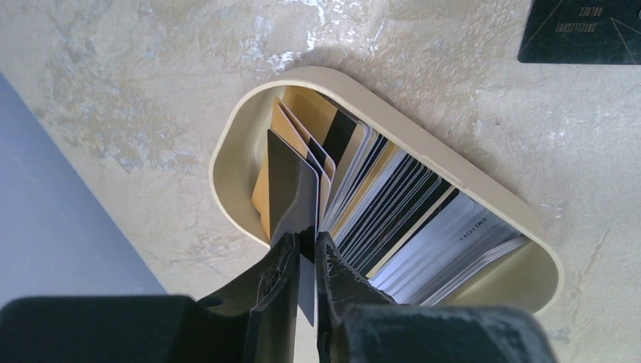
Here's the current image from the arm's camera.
- lens-to-point at <332, 225> distance (millimetres): 180
- est. distance the point at <270, 104> to the point at <541, 159> (millimetres): 150
- the point at <475, 269> range from camera (millimetres): 166
- sensor-to-point at <343, 61> distance (millimetres): 172
- range to the point at <301, 120> (millimetres): 161
- depth at the point at <270, 104> (millimetres): 181
- camera depth of the point at <419, 72> (millimetres): 165
- estimated depth of the point at <541, 159> (millimetres): 172
